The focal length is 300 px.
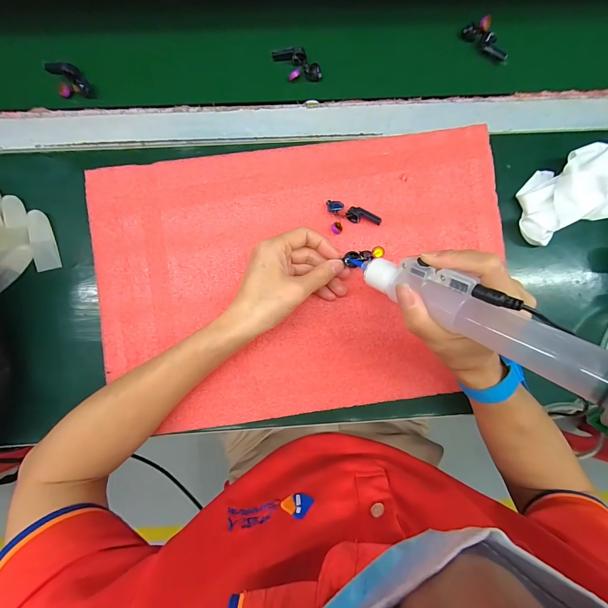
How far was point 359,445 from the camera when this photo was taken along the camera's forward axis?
13.21 inches

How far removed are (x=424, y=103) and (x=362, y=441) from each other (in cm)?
37.5

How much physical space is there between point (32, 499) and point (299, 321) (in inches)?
10.13

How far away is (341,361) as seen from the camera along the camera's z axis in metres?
0.303

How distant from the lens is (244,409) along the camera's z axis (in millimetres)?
297

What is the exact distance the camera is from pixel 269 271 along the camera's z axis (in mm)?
245

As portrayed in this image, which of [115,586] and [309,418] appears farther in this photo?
[309,418]

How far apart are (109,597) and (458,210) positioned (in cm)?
41.0

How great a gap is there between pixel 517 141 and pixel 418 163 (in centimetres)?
11.6

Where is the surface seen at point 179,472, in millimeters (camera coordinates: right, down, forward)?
(-283, 384, 688)

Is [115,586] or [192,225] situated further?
[192,225]

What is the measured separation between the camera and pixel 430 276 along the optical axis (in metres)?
0.201

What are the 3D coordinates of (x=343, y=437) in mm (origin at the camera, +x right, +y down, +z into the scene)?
(47, 157, 354)

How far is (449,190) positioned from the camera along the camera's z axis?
1.011ft

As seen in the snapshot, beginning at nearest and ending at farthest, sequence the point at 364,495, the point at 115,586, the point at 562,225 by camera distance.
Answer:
the point at 115,586 → the point at 364,495 → the point at 562,225

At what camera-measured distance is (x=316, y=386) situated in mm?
301

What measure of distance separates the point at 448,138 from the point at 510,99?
0.293 ft

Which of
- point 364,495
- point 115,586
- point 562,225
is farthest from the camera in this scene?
point 562,225

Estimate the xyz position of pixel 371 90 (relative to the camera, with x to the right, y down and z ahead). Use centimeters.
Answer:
(17.9, -56.7, 79.9)

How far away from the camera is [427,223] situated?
0.308m

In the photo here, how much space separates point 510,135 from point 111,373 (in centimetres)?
48.1

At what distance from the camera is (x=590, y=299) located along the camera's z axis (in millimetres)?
321
